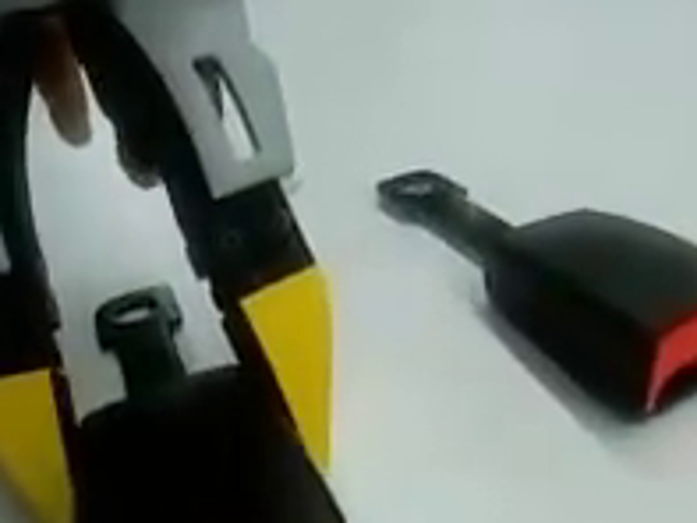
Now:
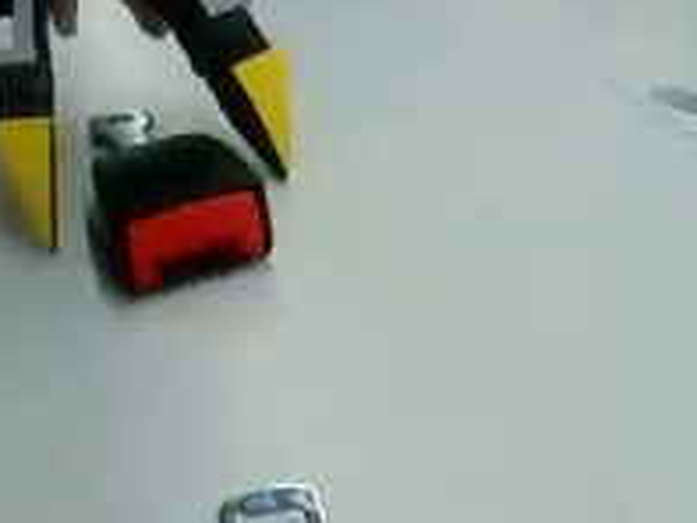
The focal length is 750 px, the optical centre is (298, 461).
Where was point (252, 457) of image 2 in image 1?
out of view
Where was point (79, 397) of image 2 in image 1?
out of view
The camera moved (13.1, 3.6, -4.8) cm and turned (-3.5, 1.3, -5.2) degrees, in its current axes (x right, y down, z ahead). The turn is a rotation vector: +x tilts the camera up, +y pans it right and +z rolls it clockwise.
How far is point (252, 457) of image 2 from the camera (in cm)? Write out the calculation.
In image 1: out of view, so can't triangulate
Depth: about 17.9 cm
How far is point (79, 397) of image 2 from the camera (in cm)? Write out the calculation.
In image 1: out of view, so can't triangulate
Depth: about 19.9 cm
